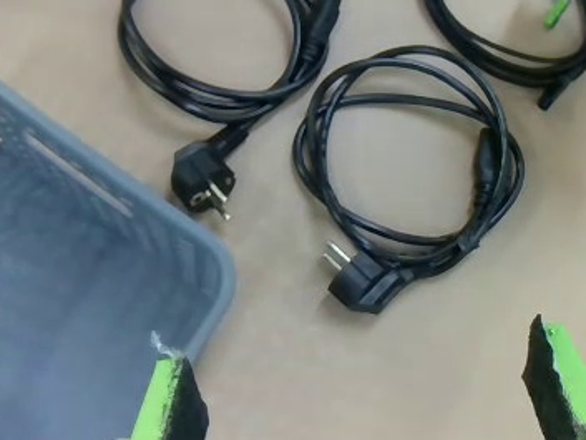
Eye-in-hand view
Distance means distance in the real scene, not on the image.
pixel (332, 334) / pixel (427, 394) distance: 0.074 m
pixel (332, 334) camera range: 0.382 m
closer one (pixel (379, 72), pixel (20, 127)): pixel (20, 127)
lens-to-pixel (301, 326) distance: 0.382 m
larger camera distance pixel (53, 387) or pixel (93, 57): pixel (93, 57)
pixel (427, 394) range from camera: 0.377 m
